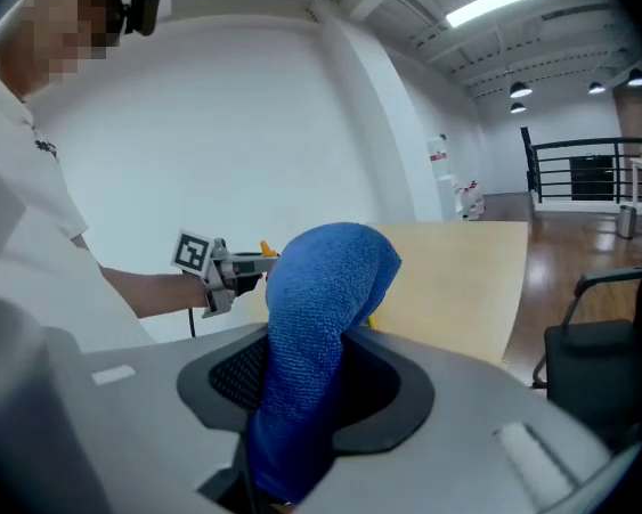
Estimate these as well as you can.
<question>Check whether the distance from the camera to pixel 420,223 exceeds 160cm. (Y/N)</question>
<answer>N</answer>
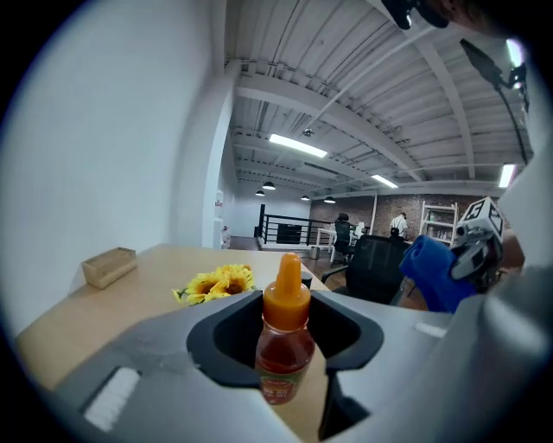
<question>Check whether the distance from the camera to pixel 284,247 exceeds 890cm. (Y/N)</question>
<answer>N</answer>
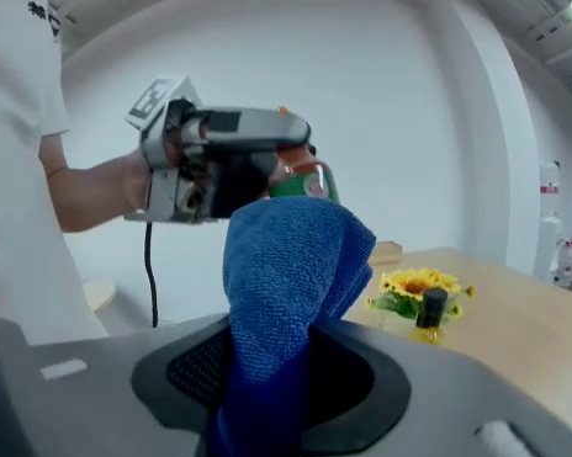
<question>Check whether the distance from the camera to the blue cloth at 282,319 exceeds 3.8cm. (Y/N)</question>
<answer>Y</answer>
